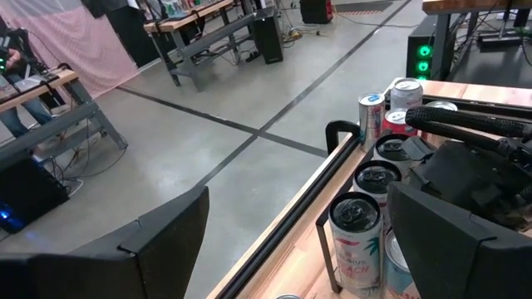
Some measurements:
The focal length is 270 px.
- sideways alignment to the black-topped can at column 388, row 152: 147 millimetres right
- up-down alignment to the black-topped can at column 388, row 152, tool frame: 66 millimetres down
